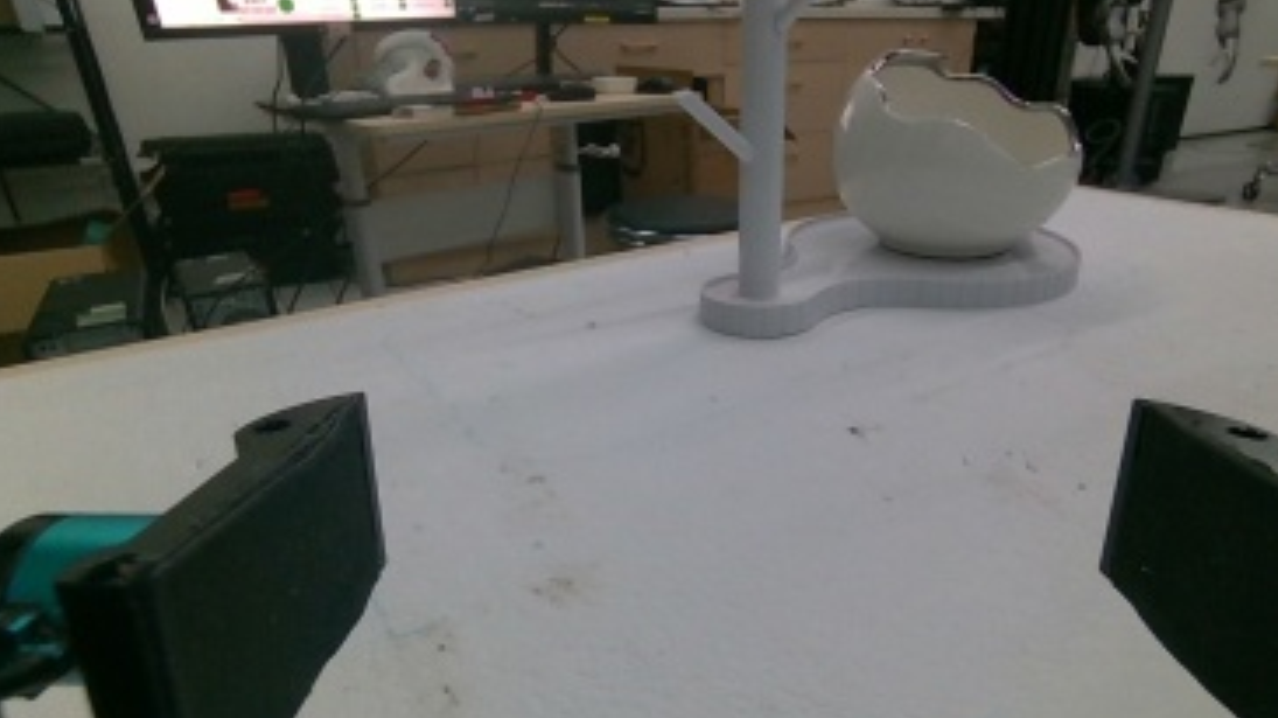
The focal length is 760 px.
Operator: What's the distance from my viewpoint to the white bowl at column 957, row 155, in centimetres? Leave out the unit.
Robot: 37.6
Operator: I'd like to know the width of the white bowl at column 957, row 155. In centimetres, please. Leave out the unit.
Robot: 12.0
